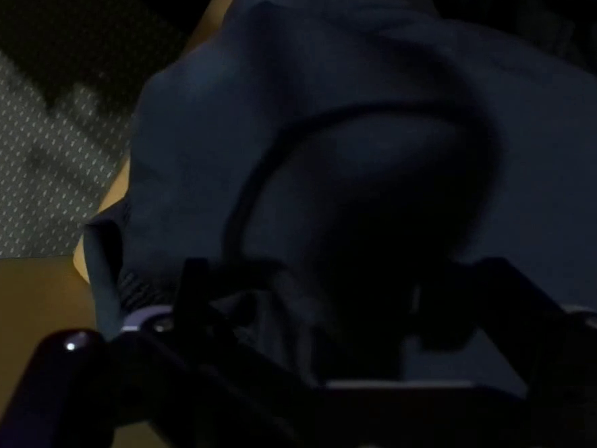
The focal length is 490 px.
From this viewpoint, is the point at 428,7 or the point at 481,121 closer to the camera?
the point at 481,121

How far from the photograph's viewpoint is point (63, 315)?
1.533ft

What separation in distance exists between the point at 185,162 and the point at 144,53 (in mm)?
928

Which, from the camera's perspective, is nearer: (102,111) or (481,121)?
(481,121)

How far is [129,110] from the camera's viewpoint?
1.059 m

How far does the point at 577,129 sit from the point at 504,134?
30 millimetres

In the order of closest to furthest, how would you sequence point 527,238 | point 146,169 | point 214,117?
point 527,238
point 214,117
point 146,169

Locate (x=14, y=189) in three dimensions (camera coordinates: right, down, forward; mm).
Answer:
(-694, -84, 1151)

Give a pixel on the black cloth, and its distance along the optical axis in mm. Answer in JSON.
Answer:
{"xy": [560, 154], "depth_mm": 206}

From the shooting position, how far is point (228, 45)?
24.3cm

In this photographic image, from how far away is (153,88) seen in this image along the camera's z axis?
25.7cm

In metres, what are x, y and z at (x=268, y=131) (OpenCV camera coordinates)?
(-0.014, -0.041, 0.222)

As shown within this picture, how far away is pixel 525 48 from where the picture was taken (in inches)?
9.01

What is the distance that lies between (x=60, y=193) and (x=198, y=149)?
1011mm

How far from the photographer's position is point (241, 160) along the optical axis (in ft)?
0.735

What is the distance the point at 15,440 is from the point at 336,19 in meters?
0.280

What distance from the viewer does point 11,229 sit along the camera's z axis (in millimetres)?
1149

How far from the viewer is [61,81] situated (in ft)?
3.666
